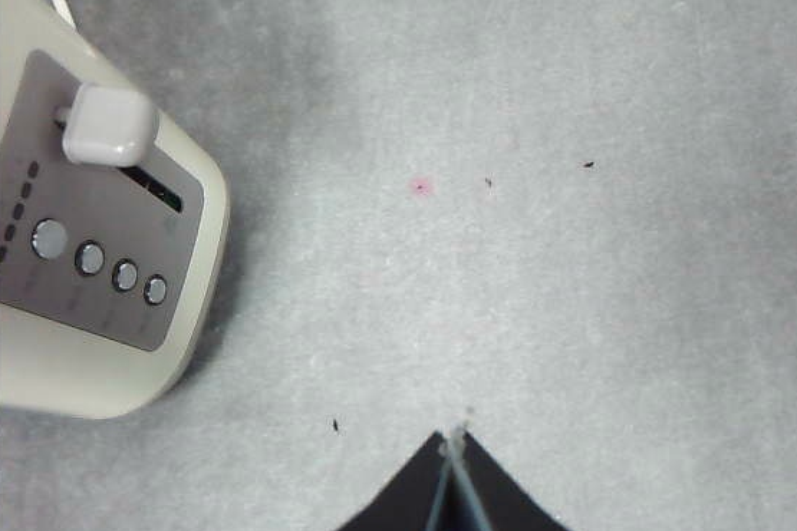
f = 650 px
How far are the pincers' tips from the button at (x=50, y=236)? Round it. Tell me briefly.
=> 18cm from the fingertips.
